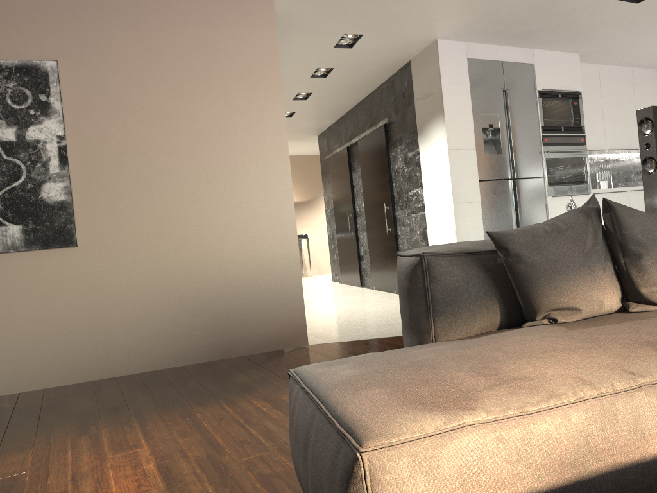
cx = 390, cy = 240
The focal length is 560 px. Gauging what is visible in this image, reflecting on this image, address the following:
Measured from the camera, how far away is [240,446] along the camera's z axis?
2.15 m

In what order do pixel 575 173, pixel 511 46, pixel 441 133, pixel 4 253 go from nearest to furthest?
pixel 4 253
pixel 441 133
pixel 511 46
pixel 575 173

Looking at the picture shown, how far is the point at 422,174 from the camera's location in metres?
5.85

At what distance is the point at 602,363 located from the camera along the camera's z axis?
1.30 meters

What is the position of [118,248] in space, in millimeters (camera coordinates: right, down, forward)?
(-1758, 47, 3645)

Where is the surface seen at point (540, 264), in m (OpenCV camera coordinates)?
(0.47, 0.07, 1.77)

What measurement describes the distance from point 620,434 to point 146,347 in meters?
3.28

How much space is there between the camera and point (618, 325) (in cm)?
160

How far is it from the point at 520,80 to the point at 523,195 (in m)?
1.18

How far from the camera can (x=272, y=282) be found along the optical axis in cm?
399

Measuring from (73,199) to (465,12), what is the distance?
10.8 feet

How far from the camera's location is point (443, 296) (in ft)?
6.10

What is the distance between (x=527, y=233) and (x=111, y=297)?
2.90 m

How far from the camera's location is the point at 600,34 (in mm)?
5602

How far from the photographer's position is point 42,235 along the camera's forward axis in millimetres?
3470

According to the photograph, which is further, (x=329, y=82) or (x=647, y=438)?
(x=329, y=82)

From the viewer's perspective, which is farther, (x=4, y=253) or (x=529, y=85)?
(x=529, y=85)

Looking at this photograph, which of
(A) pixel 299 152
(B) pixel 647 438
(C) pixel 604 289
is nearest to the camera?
(B) pixel 647 438

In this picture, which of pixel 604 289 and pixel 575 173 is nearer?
pixel 604 289

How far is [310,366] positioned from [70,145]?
2.81 m

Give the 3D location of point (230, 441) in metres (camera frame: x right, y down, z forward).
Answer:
(-0.63, 0.79, 2.22)

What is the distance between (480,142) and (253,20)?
8.08 feet

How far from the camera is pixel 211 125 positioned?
3.86 metres
